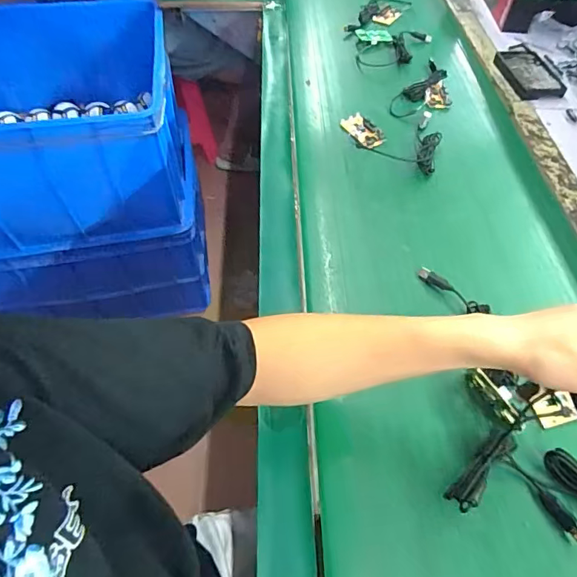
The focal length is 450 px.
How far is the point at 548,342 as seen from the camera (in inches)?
13.46

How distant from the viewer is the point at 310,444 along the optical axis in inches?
19.36

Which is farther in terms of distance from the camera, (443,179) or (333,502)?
(443,179)

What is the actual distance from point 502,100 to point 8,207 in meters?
1.034

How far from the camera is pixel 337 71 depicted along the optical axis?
0.882 metres

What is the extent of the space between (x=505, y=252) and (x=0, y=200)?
3.180ft

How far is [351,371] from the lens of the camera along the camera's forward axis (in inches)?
16.01

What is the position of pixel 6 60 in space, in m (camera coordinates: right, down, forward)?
(-0.769, -0.635, 1.228)

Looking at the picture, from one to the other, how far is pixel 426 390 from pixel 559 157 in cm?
50.4

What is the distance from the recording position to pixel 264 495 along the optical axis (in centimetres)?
48.2

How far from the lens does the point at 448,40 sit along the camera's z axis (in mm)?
969

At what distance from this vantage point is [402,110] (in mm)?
795

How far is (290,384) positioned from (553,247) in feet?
1.544

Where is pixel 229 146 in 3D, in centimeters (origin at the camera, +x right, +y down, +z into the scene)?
(-22.7, -57.8, 176.2)

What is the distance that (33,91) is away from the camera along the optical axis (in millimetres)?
1299

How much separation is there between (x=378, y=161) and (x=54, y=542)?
59.0 centimetres

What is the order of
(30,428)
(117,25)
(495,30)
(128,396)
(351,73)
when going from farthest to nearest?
1. (117,25)
2. (495,30)
3. (351,73)
4. (128,396)
5. (30,428)

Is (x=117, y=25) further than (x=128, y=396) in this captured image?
Yes

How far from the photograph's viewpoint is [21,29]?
1170mm

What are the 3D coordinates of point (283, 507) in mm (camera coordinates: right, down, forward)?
(0, 199, 474)

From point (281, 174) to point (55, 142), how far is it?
0.473 meters

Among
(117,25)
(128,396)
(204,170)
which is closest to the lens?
(128,396)

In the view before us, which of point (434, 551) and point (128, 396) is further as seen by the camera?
point (434, 551)
